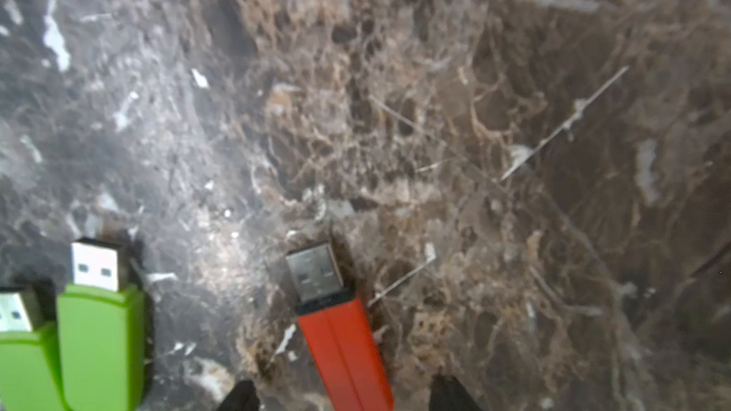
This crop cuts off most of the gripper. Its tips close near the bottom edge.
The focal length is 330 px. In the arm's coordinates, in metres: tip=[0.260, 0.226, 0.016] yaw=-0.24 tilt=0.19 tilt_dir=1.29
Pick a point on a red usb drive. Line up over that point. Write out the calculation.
Red usb drive: at (333, 318)
Where the gripper would land: (349, 396)
Offset right in the image ≈ -0.005 m
Offset up in the image ≈ 0.025 m
Image right, in the arm's axes = (cos(yaw), sin(yaw)) = (cos(-0.24), sin(-0.24)) = (0.971, -0.238)
Image up, in the arm's axes = (-sin(yaw), cos(yaw)) = (0.238, 0.971)
Move = offset right × image right + offset up × image up = -0.005 × (0.971, -0.238) + 0.025 × (0.238, 0.971) = (0.001, 0.025) m
Goal = tip + move = (0.260, 0.226) + (0.001, 0.025) = (0.261, 0.251) m
Length of the move = √(0.001² + 0.025²) = 0.025 m
Lined up to begin with (within 0.02 m)? 0.025 ≥ 0.02, so no
